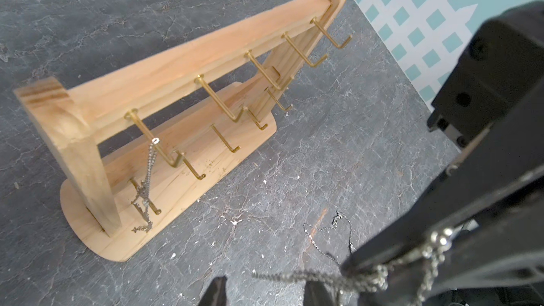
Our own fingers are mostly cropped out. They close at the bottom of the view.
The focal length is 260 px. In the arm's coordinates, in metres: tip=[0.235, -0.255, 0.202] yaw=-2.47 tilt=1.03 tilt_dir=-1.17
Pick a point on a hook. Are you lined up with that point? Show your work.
Hook: pixel (313, 20)
Where the gripper would land, going straight down: (186, 297)
Error right in the image ≈ 0.048 m
Error up in the image ≈ 0.182 m
Image right, in the arm's axes = (cos(yaw), sin(yaw)) = (cos(-2.47), sin(-2.47)) = (-0.783, -0.622)
Image up, in the arm's axes = (-sin(yaw), cos(yaw)) = (0.622, -0.783)
Move = error right × image right + error up × image up = 0.048 × (-0.783, -0.622) + 0.182 × (0.622, -0.783) = (0.076, -0.172) m
Target = tip + move = (0.235, -0.255) + (0.076, -0.172) = (0.311, -0.427) m
Distance to move = √(0.076² + (-0.172)²) = 0.188 m
Lined up (within 0.02 m)? 0.188 ≥ 0.02, so no
